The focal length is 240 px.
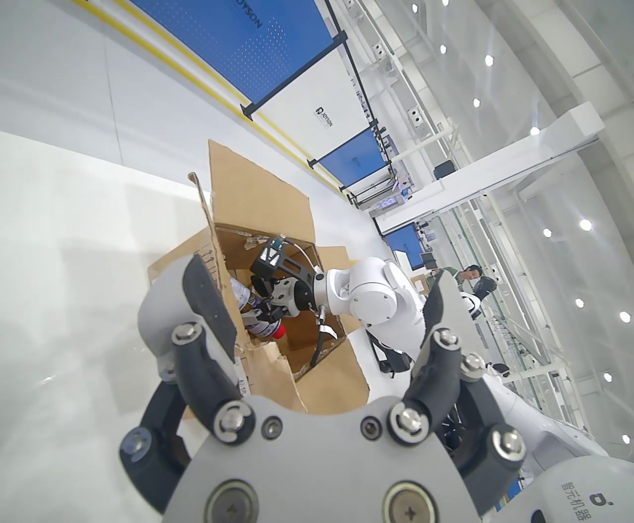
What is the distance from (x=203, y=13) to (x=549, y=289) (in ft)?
24.734

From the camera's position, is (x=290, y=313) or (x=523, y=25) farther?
(x=523, y=25)

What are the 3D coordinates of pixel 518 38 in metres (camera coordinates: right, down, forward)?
(3.604, -4.116, 3.828)

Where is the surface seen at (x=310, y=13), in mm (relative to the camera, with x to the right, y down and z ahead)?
(-98, -1902, 1692)

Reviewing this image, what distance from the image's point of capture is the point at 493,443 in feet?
0.200

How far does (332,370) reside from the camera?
418mm

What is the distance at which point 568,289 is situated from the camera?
16.312 ft

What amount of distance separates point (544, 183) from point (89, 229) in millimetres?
7061

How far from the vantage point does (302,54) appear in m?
1.998

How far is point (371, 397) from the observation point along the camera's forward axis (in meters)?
2.395

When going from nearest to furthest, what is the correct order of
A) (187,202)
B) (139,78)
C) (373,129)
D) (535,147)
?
1. (187,202)
2. (139,78)
3. (373,129)
4. (535,147)

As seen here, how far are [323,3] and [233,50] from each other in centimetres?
90.8

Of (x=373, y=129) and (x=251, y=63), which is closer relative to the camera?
(x=251, y=63)

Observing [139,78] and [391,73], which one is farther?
[391,73]

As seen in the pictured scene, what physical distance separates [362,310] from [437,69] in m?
7.130

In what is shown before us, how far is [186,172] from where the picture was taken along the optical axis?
136.9cm

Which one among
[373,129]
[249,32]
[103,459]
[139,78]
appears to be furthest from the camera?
[373,129]

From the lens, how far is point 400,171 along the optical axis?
581.6 cm

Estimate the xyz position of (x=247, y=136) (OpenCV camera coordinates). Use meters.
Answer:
(-0.732, -1.232, 2.287)

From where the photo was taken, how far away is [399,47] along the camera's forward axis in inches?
200.43

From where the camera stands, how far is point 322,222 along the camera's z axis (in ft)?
10.760

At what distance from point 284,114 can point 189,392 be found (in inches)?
121.57

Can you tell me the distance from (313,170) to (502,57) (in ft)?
15.163
